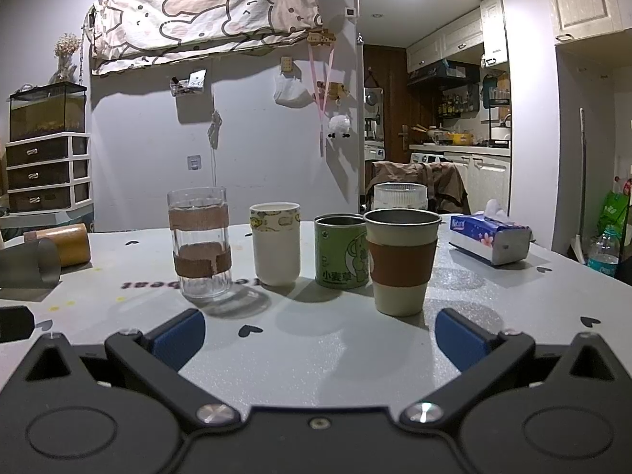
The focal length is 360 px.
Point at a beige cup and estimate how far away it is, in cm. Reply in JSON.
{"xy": [401, 237], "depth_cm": 33.8}
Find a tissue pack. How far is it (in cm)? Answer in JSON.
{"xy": [497, 242], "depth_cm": 48.2}
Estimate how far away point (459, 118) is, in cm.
323.9
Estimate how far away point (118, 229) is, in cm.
130.8
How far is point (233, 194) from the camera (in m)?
1.373
